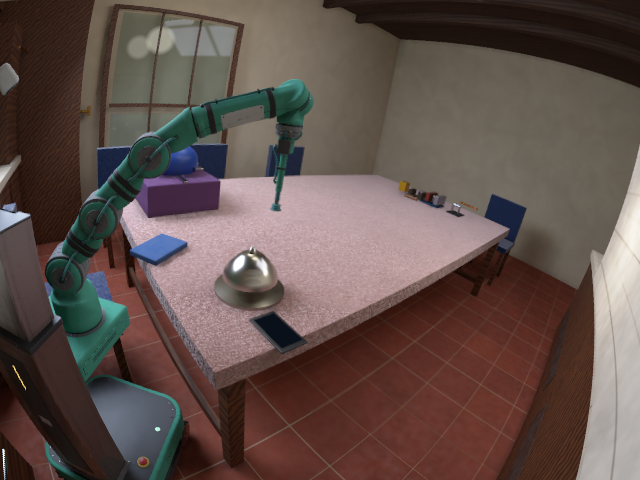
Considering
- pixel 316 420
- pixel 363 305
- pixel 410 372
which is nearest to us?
pixel 363 305

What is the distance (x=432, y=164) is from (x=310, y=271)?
4.64 m

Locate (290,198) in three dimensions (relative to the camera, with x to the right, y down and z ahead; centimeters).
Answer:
(-21.3, -29.9, 227.5)

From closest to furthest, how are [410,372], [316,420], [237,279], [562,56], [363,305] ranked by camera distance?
[237,279] < [363,305] < [316,420] < [410,372] < [562,56]

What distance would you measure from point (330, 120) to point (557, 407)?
15.806 feet

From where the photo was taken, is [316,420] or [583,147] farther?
[583,147]

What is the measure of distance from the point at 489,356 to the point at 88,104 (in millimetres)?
4427

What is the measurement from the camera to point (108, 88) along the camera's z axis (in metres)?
2.57

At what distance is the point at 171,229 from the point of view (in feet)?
4.82

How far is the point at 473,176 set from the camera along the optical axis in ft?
15.58

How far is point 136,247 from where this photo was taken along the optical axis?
46.94 inches

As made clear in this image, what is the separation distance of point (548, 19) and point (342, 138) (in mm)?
3753

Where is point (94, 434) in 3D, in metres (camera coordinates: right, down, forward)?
(-0.651, 0.562, 0.634)

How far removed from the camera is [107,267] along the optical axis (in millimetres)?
2308

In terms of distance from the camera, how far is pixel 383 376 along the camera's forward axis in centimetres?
186.0

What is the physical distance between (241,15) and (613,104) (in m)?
5.19

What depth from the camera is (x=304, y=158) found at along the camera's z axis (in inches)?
192.54

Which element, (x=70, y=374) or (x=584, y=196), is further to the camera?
(x=584, y=196)

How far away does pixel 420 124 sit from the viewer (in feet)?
17.32

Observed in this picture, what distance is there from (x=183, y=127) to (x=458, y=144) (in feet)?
16.81

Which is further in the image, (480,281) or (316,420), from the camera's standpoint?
(480,281)

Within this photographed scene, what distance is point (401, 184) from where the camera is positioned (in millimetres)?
3151

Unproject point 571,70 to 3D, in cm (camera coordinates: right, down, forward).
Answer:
(369.7, -249.2, 316.6)
